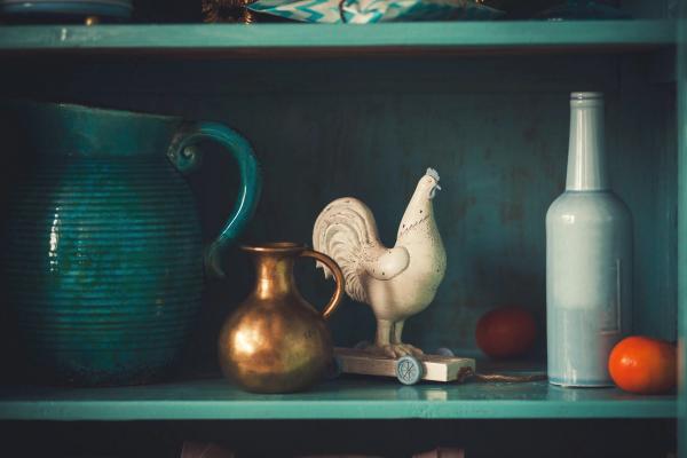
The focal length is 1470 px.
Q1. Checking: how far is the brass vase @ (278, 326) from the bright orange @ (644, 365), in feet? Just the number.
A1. 1.1

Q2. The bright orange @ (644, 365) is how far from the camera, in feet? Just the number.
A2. 4.5

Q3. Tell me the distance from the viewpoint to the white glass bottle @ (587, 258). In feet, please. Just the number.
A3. 4.6

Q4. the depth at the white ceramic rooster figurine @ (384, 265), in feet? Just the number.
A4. 4.7

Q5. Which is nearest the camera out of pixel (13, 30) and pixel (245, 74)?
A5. pixel (13, 30)

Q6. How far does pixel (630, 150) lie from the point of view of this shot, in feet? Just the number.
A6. 5.2

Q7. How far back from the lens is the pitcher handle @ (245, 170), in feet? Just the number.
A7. 4.8

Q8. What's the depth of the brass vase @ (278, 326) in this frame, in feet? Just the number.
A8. 4.5

